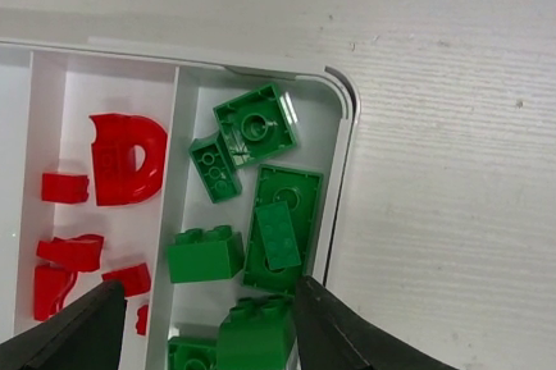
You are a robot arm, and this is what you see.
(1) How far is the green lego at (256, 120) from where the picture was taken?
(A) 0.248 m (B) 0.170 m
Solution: (A) 0.248 m
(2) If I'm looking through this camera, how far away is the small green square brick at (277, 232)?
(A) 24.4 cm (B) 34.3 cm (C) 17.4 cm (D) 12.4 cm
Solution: (A) 24.4 cm
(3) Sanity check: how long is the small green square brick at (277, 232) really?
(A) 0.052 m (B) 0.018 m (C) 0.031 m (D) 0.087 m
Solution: (C) 0.031 m
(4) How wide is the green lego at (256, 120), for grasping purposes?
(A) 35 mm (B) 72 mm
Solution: (A) 35 mm
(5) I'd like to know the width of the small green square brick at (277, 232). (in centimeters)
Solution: 1.5 cm
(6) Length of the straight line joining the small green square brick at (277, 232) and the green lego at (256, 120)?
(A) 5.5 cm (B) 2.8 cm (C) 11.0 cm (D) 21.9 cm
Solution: (A) 5.5 cm
